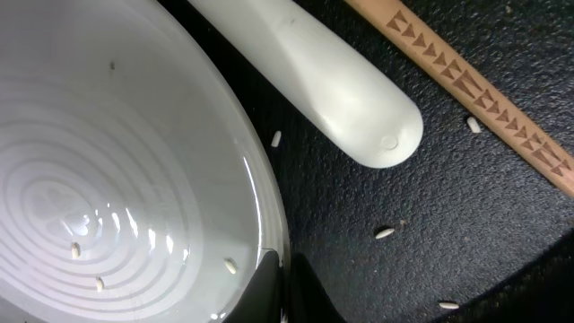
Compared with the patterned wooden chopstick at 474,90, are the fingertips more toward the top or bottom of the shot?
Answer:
Bottom.
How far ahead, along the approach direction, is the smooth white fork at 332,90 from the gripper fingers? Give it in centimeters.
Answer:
About 0.8 cm.
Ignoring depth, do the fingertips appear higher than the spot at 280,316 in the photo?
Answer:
Yes.
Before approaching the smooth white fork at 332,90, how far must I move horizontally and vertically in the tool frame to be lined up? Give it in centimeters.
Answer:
1.3 cm to the right, 5.6 cm up.
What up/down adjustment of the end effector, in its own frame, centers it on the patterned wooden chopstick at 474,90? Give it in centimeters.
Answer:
5.6 cm up.
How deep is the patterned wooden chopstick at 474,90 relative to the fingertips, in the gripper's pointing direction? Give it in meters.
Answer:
About 0.008 m.
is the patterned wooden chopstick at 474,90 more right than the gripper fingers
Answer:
Yes.
